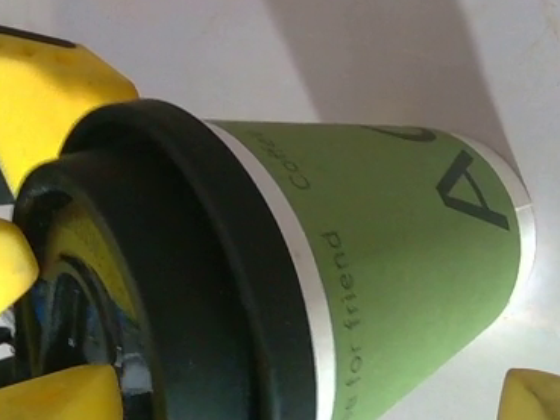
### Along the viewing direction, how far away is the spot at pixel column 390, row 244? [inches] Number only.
4.6

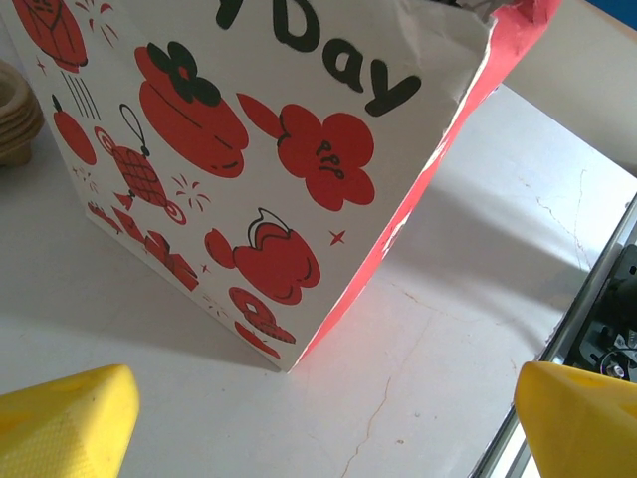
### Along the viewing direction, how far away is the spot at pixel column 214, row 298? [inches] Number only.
10.6

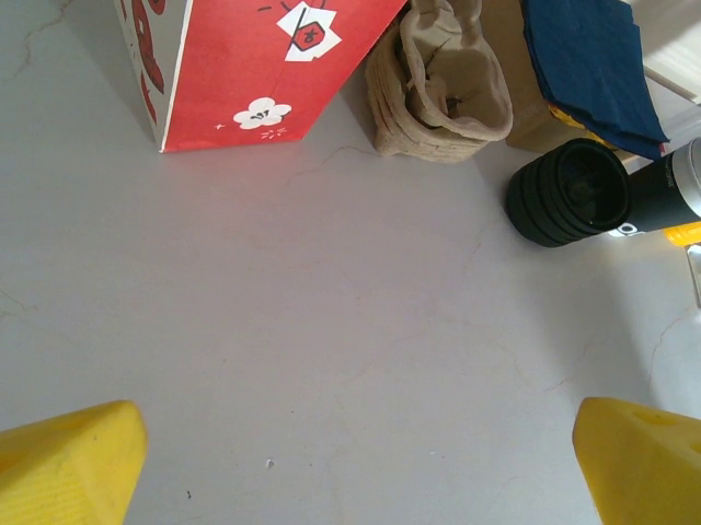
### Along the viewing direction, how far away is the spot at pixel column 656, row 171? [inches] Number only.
17.7

